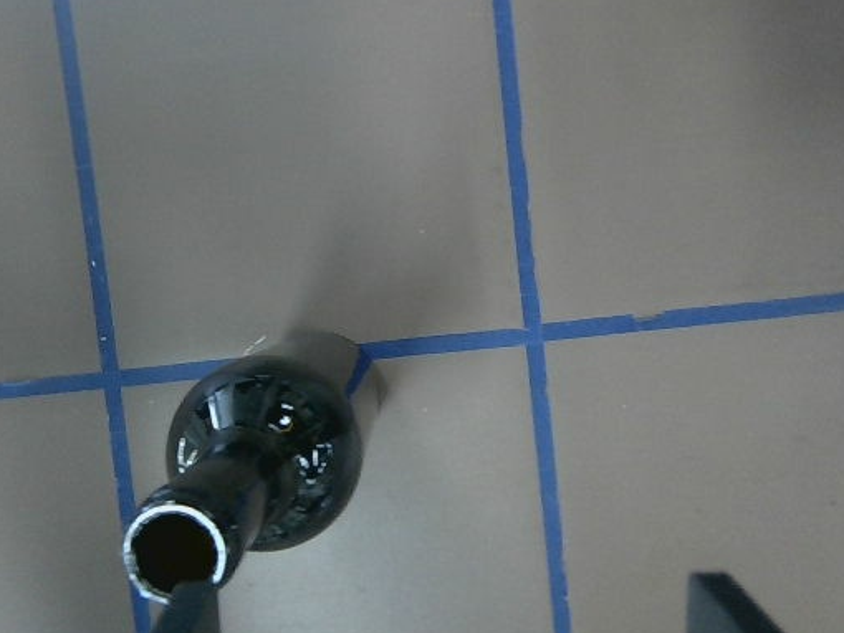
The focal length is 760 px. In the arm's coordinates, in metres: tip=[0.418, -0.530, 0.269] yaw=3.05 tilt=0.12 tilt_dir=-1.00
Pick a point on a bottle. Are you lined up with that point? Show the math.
Bottle: pixel (263, 440)
Spot straight below the gripper: (451, 417)
Offset right in the picture ≈ -0.061 m
Offset up in the picture ≈ 0.019 m (measured in the arm's xy plane; from this camera angle, the point appears below the landing spot)
Picture right, in the arm's axes = (cos(yaw), sin(yaw)) = (cos(3.05), sin(3.05)) = (-0.996, 0.091)
Picture up, in the arm's axes = (-sin(yaw), cos(yaw)) = (-0.091, -0.996)
Move = offset right × picture right + offset up × picture up = -0.061 × (-0.996, 0.091) + 0.019 × (-0.091, -0.996) = (0.059, -0.024) m
Target = tip + move = (0.418, -0.530) + (0.059, -0.024) = (0.477, -0.554) m
Distance to move = √(0.059² + (-0.024)²) = 0.064 m
Lined up (within 0.02 m)? 0.064 ≥ 0.02, so no
